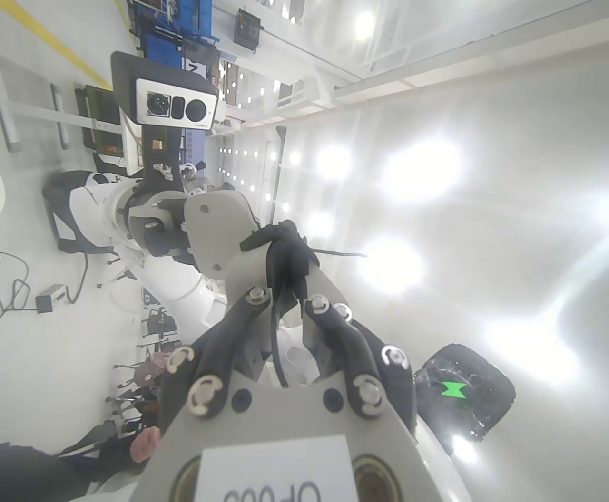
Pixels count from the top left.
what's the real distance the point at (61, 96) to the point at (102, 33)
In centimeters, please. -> 171.9 centimeters
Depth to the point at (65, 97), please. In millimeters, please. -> 1860 millimeters
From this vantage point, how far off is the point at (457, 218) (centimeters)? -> 308.0 centimeters
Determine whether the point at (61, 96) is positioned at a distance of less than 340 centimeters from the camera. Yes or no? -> yes
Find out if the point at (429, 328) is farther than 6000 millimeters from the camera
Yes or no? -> no
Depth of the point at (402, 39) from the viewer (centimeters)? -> 431.0 centimeters
